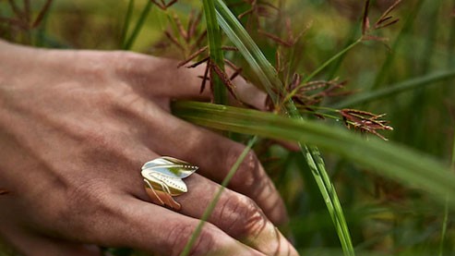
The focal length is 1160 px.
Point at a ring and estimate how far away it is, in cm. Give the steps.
Pixel: (166, 180)
Endpoints: (159, 204), (173, 157)
Size in pixels = √((173 − 159)² + (204 − 157)²) = 49 px
True size ≈ 1.8 cm
Depth = focal length × true size ÷ size in pixels = 1160 × 1.8 ÷ 49 = 42.6 cm
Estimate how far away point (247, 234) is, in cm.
42.2
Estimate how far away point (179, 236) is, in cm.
41.5
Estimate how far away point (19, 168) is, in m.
0.45
